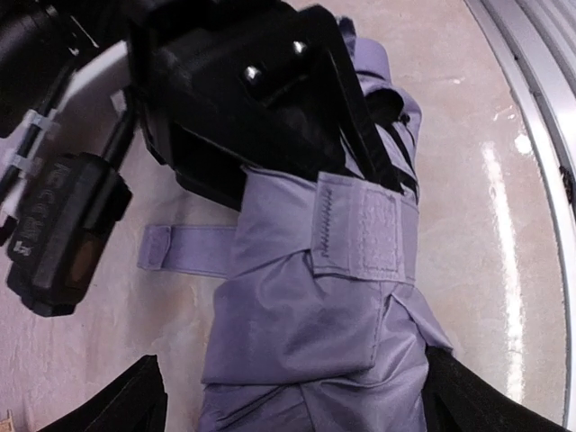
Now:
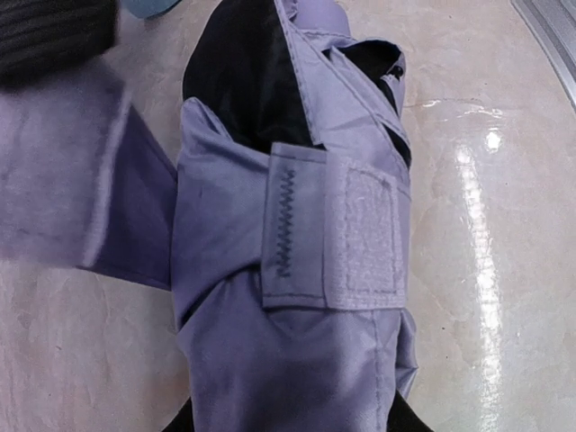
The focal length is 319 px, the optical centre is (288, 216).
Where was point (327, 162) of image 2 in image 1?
moved
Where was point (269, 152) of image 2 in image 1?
moved
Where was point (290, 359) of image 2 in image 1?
moved
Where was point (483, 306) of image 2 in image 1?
hidden
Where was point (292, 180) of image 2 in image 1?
moved
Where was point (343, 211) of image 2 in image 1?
moved
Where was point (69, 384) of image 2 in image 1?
[99, 312]
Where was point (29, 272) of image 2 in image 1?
hidden
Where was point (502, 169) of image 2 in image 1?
[422, 123]
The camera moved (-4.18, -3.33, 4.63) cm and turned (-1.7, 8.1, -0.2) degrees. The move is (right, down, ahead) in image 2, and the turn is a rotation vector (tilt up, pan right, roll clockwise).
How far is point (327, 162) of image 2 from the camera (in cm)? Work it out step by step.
Match in image 1: it moved, so can't triangulate
Depth ≈ 6.2 cm
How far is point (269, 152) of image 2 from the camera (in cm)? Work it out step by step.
Match in image 1: it moved, so can't triangulate
Depth ≈ 6.3 cm
